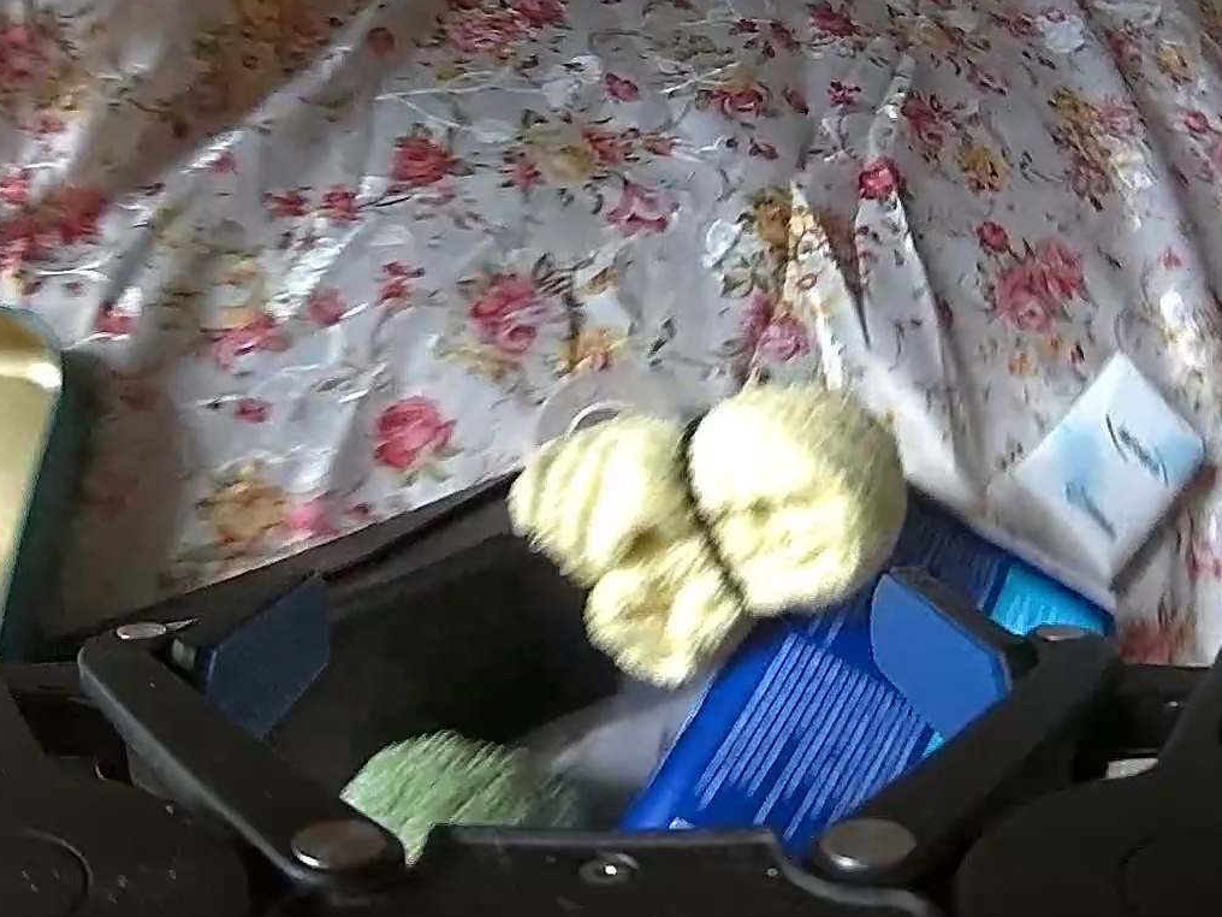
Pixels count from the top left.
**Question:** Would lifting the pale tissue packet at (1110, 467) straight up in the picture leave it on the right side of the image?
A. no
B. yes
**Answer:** B. yes

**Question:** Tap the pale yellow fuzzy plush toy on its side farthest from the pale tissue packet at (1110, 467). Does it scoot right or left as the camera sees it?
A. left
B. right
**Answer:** B. right

